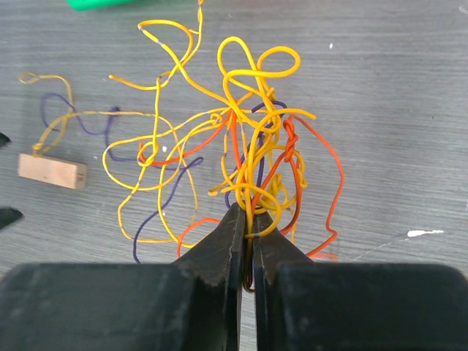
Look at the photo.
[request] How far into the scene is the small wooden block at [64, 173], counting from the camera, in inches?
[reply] 12 in
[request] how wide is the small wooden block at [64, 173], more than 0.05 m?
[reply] nope
